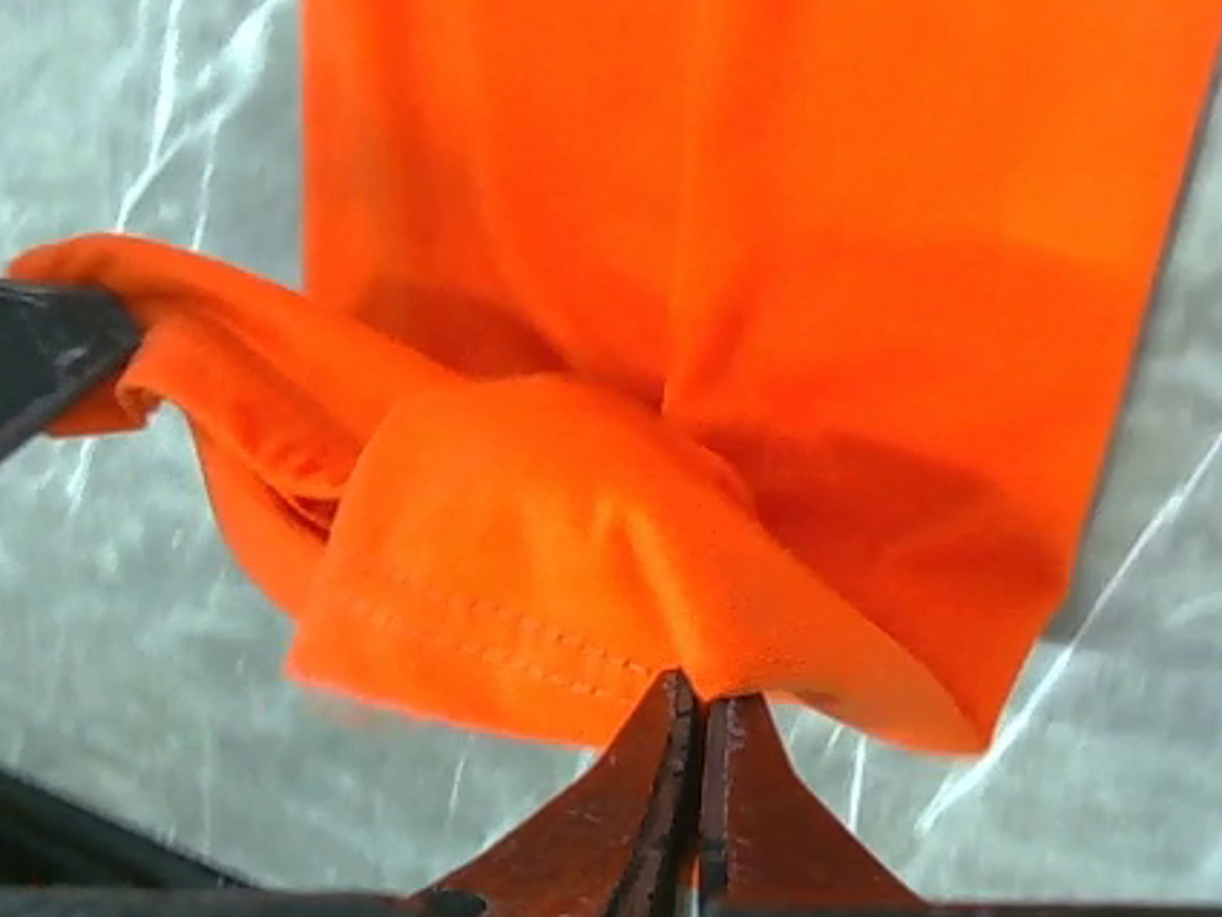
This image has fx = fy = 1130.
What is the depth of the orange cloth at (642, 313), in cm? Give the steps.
Actual span ~ 19.3 cm
Endpoints: (142, 313), (1140, 313)
Apparent span = 1140 - 142 = 998 px
Depth = focal length * actual span / apparent span = 1130 * 19.3 / 998 = 21.9 cm
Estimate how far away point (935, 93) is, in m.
0.22
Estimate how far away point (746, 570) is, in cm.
16.0
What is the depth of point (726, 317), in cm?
24.1
